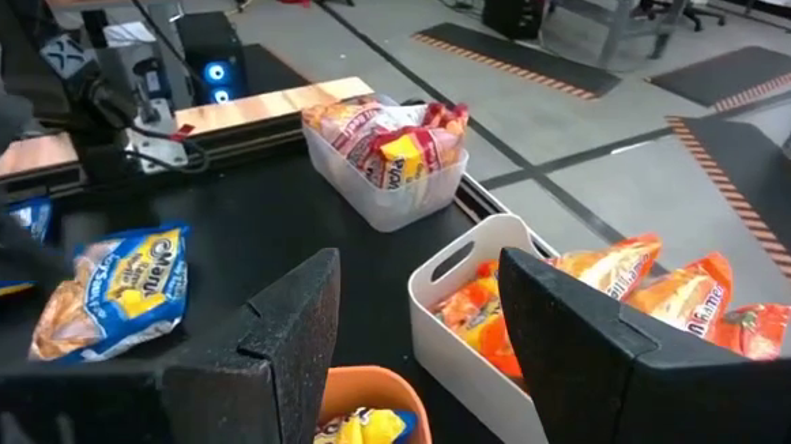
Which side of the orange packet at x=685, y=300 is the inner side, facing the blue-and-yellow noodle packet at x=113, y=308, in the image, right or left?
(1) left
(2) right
1
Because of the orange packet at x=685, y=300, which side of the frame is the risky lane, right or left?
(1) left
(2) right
2
